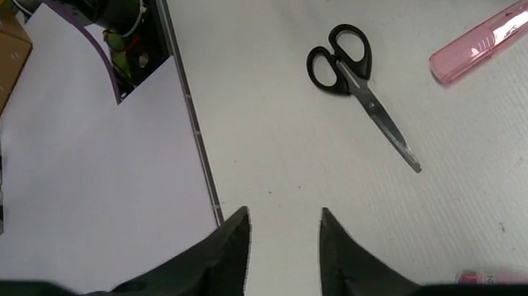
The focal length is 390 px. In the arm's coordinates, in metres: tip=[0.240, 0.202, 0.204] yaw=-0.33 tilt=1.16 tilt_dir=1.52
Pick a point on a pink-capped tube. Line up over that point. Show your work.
Pink-capped tube: at (503, 28)
Spot straight below the gripper: (421, 233)
Error right in the picture ≈ 0.073 m
Error up in the picture ≈ 0.149 m
Picture right, in the arm's axes = (cos(yaw), sin(yaw)) = (cos(-0.33), sin(-0.33)) = (0.946, -0.324)
Picture up, in the arm's axes = (-sin(yaw), cos(yaw)) = (0.324, 0.946)
Move = error right × picture right + error up × picture up = 0.073 × (0.946, -0.324) + 0.149 × (0.324, 0.946) = (0.117, 0.117) m
New position = tip + move = (0.240, 0.202) + (0.117, 0.117) = (0.357, 0.319) m
Distance to move = √(0.117² + 0.117²) = 0.165 m
Lined up before the move (within 0.02 m)? 0.165 ≥ 0.02, so no
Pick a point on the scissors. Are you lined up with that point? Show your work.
Scissors: at (352, 73)
Spot straight below the gripper: (421, 233)
Error right in the picture ≈ -0.053 m
Error up in the picture ≈ 0.145 m
Picture right, in the arm's axes = (cos(yaw), sin(yaw)) = (cos(-0.33), sin(-0.33)) = (0.946, -0.324)
Picture up, in the arm's axes = (-sin(yaw), cos(yaw)) = (0.324, 0.946)
Move = error right × picture right + error up × picture up = -0.053 × (0.946, -0.324) + 0.145 × (0.324, 0.946) = (-0.003, 0.154) m
New position = tip + move = (0.240, 0.202) + (-0.003, 0.154) = (0.237, 0.356) m
Distance to move = √((-0.003)² + 0.154²) = 0.154 m
Lined up (within 0.02 m)? 0.154 ≥ 0.02, so no
